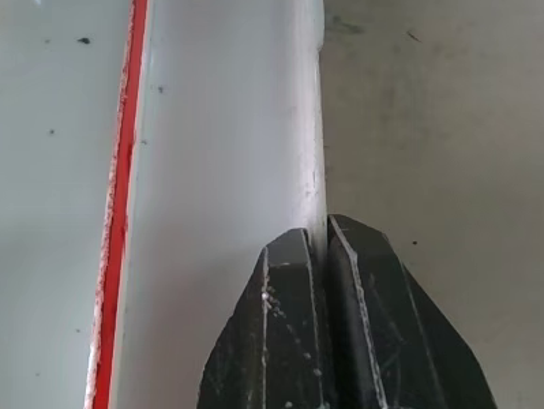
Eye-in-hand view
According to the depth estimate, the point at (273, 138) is 12.2 centimetres from the camera.
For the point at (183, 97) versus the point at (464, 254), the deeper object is the point at (183, 97).
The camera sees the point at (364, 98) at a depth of 11.6 centimetres.
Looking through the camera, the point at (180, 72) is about 12.7 centimetres away.
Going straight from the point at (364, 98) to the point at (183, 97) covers 4.1 centimetres.
